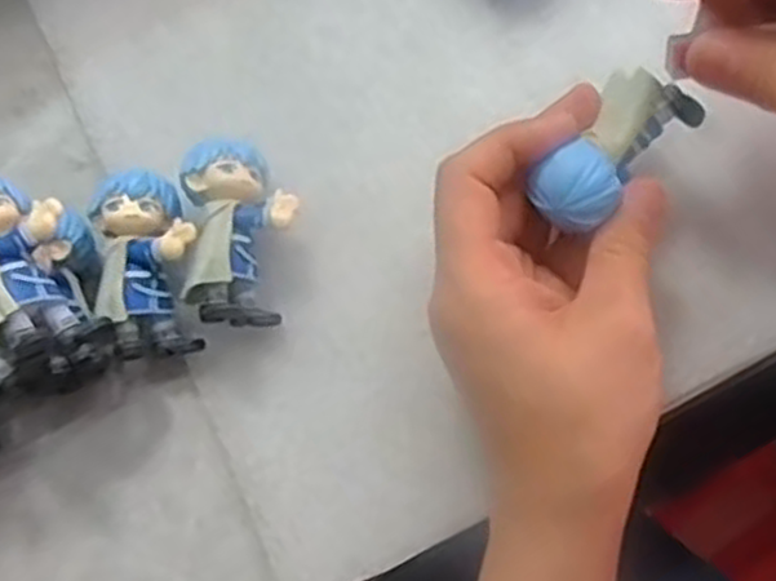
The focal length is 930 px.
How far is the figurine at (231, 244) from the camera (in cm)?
30.8
